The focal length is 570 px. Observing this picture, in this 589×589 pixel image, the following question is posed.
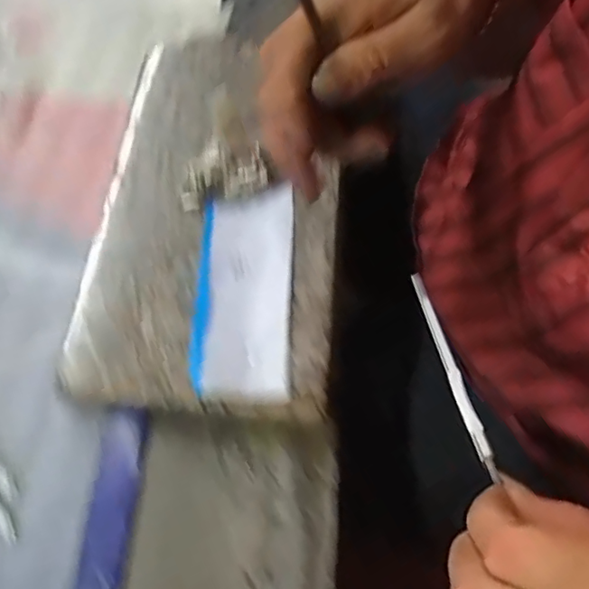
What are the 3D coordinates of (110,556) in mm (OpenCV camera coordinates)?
(-88, 126, 274)

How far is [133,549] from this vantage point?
27.8 centimetres

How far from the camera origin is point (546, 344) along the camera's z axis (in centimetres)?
32.2

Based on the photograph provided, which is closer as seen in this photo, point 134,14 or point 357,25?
point 357,25

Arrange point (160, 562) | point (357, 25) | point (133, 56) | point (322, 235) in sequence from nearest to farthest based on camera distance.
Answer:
point (357, 25) < point (160, 562) < point (322, 235) < point (133, 56)

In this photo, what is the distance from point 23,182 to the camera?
35.8 centimetres

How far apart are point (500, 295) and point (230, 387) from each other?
19.1 cm

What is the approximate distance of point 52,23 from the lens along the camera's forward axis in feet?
1.324

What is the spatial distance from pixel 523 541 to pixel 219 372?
5.98 inches

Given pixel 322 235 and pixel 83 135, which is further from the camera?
pixel 83 135

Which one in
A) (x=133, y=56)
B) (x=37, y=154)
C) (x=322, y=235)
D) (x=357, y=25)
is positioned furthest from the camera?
(x=133, y=56)

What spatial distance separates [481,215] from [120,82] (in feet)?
0.862

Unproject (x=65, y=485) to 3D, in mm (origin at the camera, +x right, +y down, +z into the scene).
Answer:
(-114, 95, 283)

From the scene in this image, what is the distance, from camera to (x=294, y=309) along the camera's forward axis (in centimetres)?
29.9

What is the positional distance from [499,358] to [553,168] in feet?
0.400

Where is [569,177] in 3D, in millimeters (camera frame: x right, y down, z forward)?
(138, -59, 287)

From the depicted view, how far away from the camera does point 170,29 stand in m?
0.404

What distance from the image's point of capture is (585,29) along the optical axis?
27.7 centimetres

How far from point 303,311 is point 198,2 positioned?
0.892 ft

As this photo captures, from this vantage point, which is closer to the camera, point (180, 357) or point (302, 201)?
point (180, 357)

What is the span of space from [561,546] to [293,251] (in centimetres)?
18.6

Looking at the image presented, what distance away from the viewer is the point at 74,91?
1.245 feet

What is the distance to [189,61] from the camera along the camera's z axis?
0.368 meters
